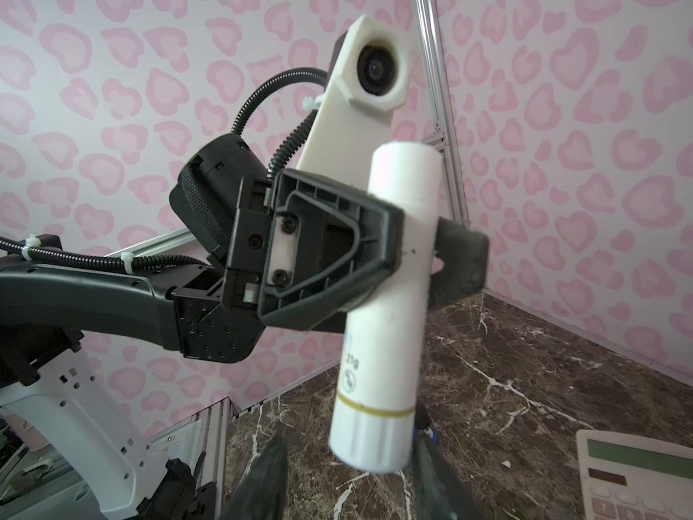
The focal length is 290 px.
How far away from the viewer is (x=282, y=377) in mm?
762

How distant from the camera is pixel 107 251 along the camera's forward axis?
23.05 inches

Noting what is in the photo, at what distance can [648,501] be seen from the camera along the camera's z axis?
30.9 cm

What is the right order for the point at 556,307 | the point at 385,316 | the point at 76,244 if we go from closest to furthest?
the point at 385,316 < the point at 76,244 < the point at 556,307

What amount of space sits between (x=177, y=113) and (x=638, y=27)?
744 mm

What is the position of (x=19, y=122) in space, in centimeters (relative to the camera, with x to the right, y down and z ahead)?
(-56.6, -22.3, 50.7)

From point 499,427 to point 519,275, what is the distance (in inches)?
14.58

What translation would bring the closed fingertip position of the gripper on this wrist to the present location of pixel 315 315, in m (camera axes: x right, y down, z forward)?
(-0.011, -0.032, 0.013)

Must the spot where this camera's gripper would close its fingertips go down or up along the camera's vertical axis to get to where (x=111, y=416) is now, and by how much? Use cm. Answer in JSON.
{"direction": "down", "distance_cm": 12.2}

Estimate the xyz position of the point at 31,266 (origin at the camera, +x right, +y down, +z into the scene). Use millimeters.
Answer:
(-265, 5, 246)

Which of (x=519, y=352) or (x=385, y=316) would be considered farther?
(x=519, y=352)

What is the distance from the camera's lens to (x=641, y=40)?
15.09 inches

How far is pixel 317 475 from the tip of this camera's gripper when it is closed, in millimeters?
474

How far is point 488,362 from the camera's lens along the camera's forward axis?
0.573 meters

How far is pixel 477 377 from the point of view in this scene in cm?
55.1

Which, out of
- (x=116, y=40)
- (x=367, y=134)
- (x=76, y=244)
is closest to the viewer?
(x=367, y=134)

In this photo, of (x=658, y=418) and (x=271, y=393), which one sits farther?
(x=271, y=393)

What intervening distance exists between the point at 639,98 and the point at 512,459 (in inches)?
19.86

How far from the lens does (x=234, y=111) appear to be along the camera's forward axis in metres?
0.608

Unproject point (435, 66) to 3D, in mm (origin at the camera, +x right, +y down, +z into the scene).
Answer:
(210, -431, 691)

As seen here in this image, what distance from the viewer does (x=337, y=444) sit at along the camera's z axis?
8.5 cm

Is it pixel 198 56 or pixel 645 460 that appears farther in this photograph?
pixel 198 56

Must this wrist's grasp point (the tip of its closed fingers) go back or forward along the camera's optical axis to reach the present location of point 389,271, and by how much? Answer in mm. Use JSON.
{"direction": "back", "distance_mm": 22}

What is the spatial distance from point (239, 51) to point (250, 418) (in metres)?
0.720

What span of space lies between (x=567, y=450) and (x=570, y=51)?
21.98 inches

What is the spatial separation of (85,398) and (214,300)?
9.63 inches

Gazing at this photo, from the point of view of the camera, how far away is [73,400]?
1.031ft
